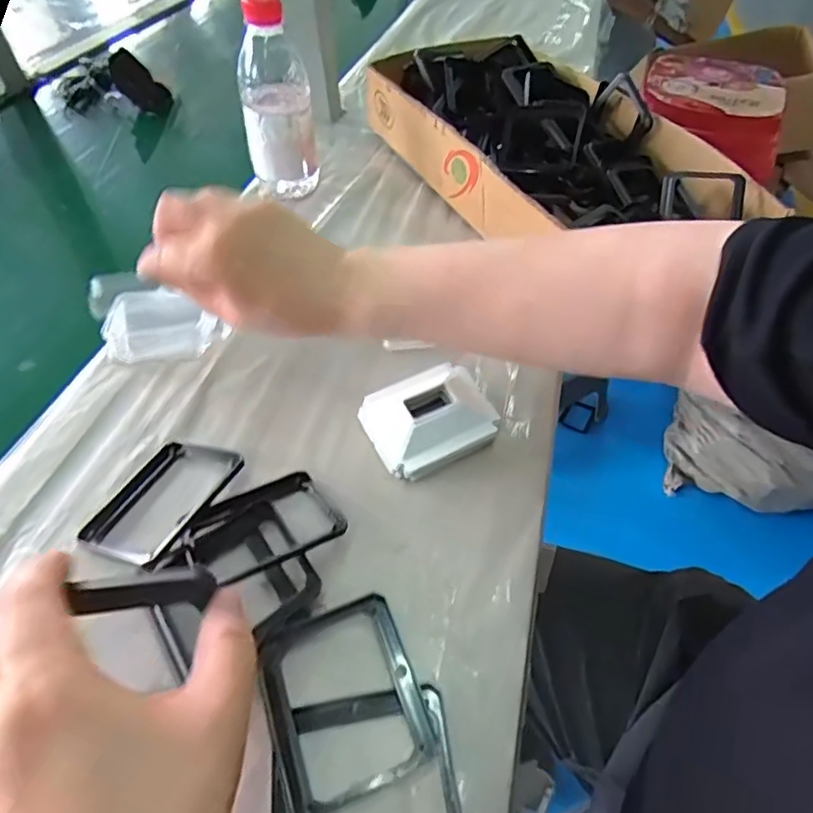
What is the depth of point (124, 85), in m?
0.733
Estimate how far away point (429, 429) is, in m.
0.369
